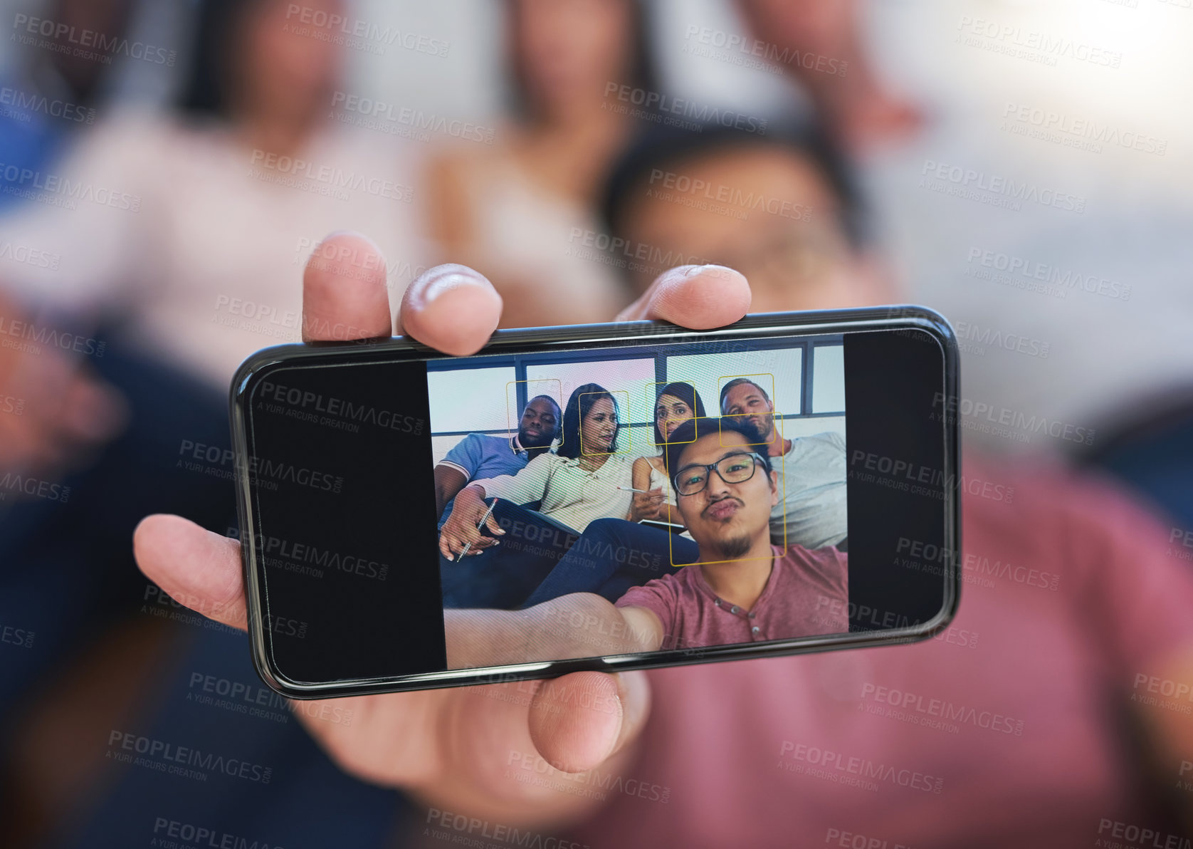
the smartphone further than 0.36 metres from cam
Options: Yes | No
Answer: No
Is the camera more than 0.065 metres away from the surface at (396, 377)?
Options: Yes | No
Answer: Yes
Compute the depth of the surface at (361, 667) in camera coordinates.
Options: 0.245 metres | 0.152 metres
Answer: 0.152 metres
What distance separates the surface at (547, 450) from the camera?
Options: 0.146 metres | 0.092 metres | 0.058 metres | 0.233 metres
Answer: 0.146 metres
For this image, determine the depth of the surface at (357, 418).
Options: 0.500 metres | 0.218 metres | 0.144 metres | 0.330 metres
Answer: 0.144 metres
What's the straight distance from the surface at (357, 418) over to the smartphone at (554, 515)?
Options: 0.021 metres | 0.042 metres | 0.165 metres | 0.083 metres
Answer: 0.042 metres
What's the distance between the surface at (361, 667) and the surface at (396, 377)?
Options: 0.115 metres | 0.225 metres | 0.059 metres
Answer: 0.059 metres
